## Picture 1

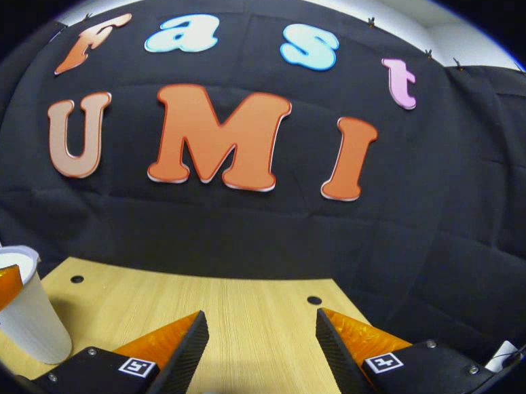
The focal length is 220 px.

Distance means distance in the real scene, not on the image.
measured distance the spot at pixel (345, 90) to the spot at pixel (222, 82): 388 mm
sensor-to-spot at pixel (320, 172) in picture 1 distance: 664 mm
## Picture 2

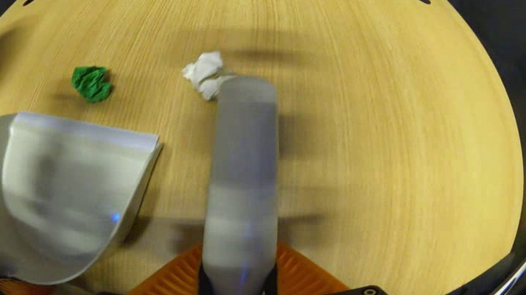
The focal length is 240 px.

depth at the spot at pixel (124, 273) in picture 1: 636 mm
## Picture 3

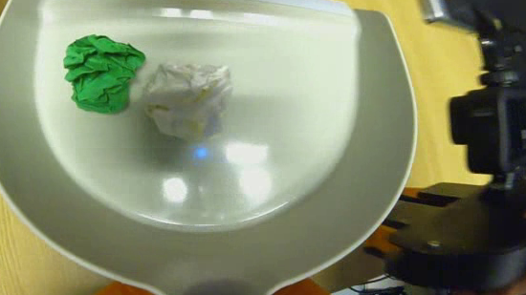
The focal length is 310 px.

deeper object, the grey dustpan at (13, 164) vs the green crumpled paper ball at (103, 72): The green crumpled paper ball
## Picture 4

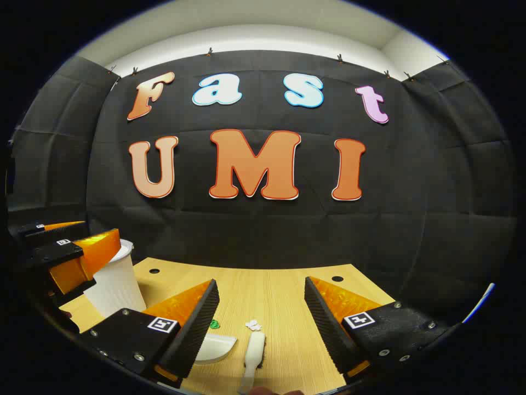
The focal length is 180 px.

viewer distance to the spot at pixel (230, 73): 612 mm
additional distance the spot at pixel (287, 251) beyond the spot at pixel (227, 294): 180 mm
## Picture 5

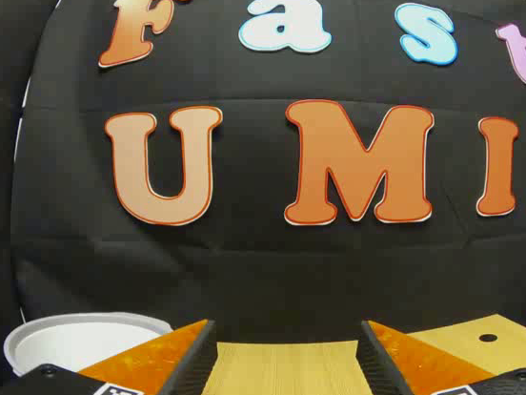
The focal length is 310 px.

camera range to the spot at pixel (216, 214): 734 mm
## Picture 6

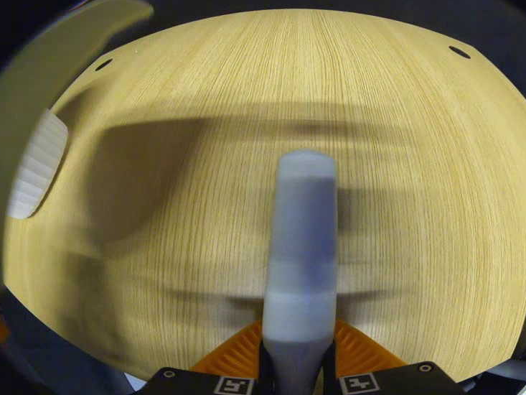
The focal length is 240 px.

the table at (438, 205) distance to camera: 141 mm
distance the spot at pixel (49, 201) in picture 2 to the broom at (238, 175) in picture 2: 183 mm
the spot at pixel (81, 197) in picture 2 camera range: 148 mm
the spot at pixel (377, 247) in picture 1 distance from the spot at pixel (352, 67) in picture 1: 771 mm
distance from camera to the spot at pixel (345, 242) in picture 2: 166 mm
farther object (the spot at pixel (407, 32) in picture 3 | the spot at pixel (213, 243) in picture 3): The spot at pixel (407, 32) in picture 3
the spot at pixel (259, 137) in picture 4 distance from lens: 641 mm
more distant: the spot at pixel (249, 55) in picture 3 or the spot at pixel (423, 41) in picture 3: The spot at pixel (423, 41) in picture 3
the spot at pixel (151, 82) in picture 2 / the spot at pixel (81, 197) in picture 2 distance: 128 mm
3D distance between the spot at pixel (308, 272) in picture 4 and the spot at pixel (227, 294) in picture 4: 361 mm
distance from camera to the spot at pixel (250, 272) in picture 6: 146 mm
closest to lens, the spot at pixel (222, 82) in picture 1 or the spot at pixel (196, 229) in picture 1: The spot at pixel (222, 82) in picture 1
